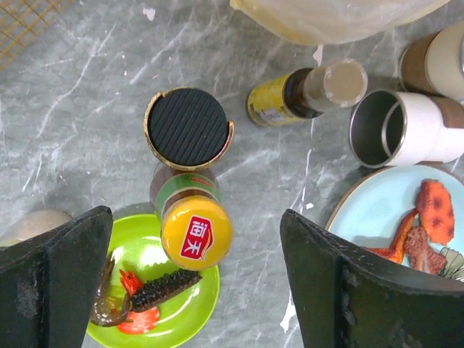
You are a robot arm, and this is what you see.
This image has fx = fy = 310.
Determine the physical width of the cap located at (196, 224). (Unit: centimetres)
approx. 3.2 cm
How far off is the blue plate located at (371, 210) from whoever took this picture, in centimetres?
approx. 34.8 cm
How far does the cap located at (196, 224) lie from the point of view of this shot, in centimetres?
approx. 13.8 cm
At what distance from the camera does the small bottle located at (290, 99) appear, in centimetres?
approx. 22.3 cm
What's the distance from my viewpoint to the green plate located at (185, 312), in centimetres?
approx. 33.8 cm
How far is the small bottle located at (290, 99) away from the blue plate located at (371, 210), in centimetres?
approx. 19.9 cm
